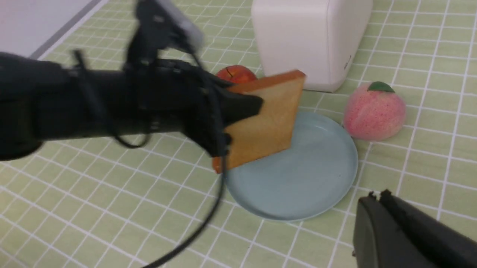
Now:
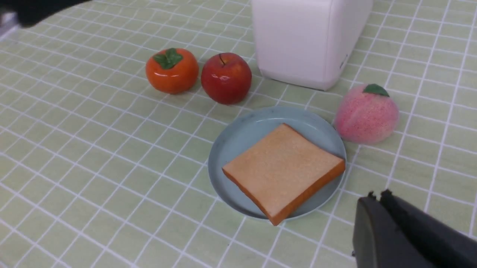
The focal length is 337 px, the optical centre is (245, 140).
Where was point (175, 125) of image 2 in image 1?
hidden
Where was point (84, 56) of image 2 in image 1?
hidden
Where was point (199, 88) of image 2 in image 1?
hidden
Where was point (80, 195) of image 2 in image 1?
[108, 210]
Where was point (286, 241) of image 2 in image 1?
[304, 240]
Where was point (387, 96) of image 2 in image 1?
[392, 92]
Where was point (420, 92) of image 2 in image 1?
[428, 84]
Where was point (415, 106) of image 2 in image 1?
[424, 99]
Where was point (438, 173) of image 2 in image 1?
[451, 163]
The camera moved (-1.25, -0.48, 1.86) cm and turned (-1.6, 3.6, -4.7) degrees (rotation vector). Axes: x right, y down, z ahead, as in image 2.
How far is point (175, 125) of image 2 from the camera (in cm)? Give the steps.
In image 1: hidden, so can't triangulate
Estimated depth ≈ 56.4 cm
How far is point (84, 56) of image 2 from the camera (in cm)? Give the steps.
In image 1: hidden, so can't triangulate
Estimated depth ≈ 75.0 cm
